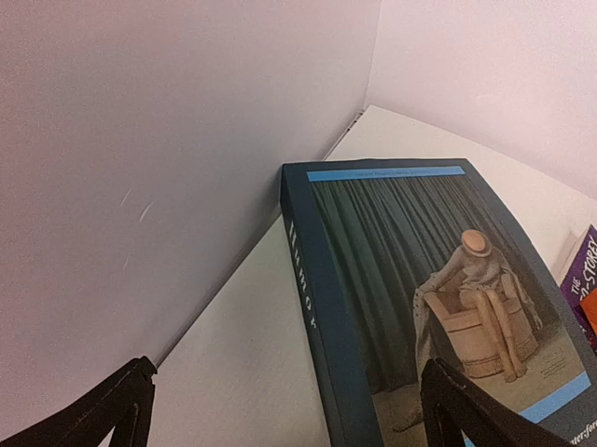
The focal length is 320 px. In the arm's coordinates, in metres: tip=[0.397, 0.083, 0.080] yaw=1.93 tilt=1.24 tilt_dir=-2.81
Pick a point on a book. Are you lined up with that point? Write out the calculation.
Book: pixel (417, 269)
Going straight down, the gripper lands at: (279, 419)
Gap right in the image ≈ 0.077 m
Gap up in the image ≈ 0.075 m
Image right, in the arm's axes = (cos(yaw), sin(yaw)) = (cos(1.93), sin(1.93)) = (-0.352, 0.936)
Image up, in the arm's axes = (-sin(yaw), cos(yaw)) = (-0.936, -0.352)
Move = gap right * image right + gap up * image up = 0.077 * (-0.352, 0.936) + 0.075 * (-0.936, -0.352) = (-0.097, 0.046) m
New position = tip + move = (0.397, 0.083) + (-0.097, 0.046) = (0.300, 0.129) m
Distance to move = sqrt((-0.097)^2 + 0.046^2) = 0.107 m
Lined up (within 0.02 m)? 0.107 >= 0.02, so no
